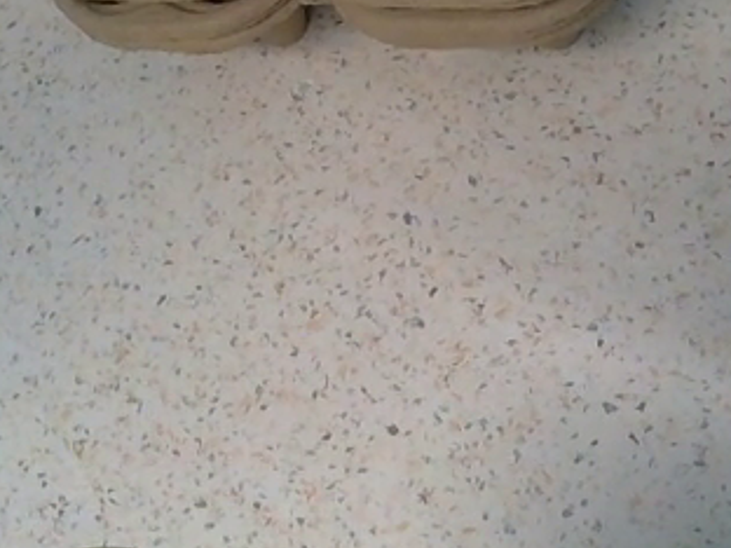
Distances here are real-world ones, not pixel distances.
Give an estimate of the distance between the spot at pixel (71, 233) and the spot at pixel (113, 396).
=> 0.072 metres
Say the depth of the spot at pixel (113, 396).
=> 0.343 metres
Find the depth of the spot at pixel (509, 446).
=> 0.288 metres
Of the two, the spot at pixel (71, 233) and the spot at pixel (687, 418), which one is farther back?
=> the spot at pixel (71, 233)
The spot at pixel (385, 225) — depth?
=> 0.328 metres
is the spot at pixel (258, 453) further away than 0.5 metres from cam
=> no
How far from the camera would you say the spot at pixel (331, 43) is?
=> 0.362 metres
